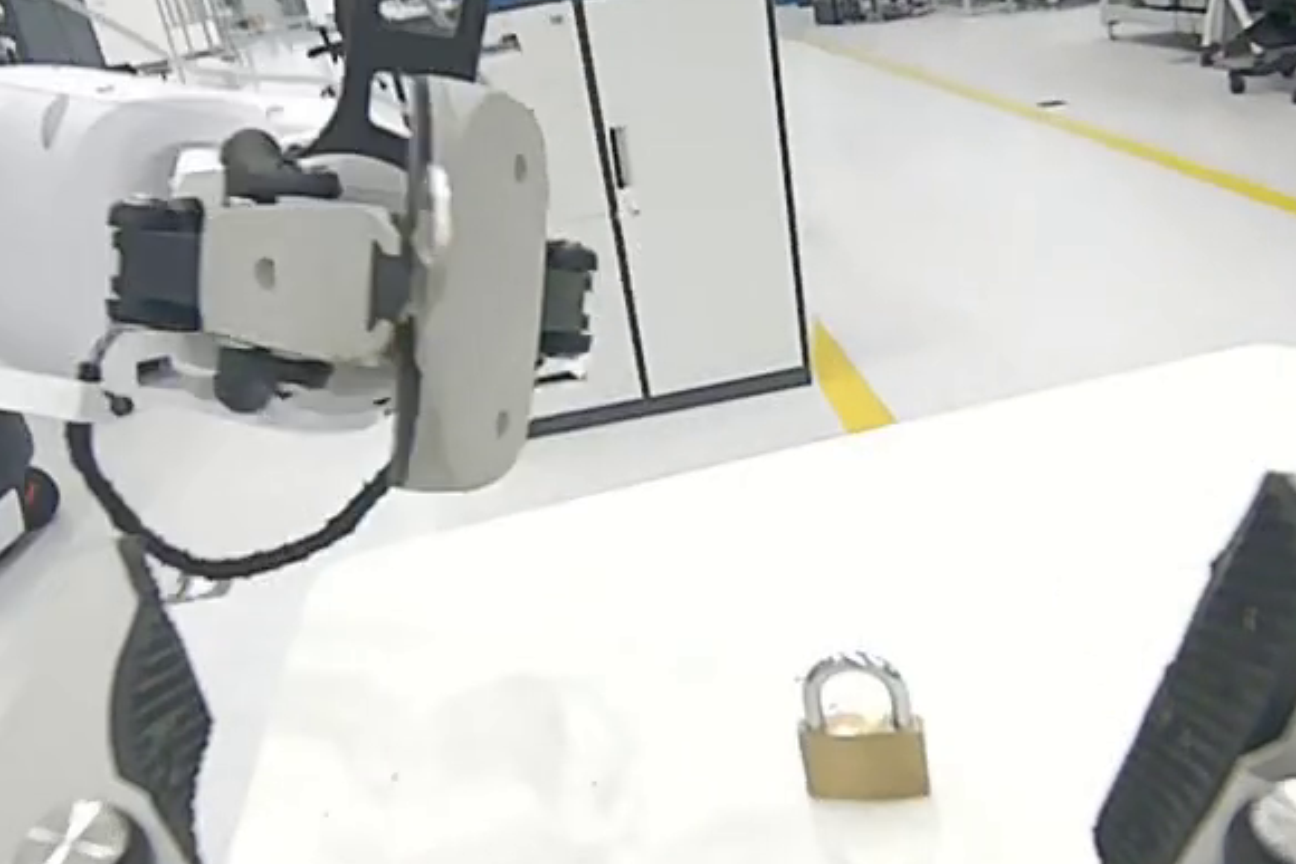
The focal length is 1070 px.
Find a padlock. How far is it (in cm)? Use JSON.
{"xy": [859, 755], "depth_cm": 39.2}
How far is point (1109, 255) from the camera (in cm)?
288.8
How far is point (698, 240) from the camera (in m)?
2.336
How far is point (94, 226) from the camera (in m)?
0.350
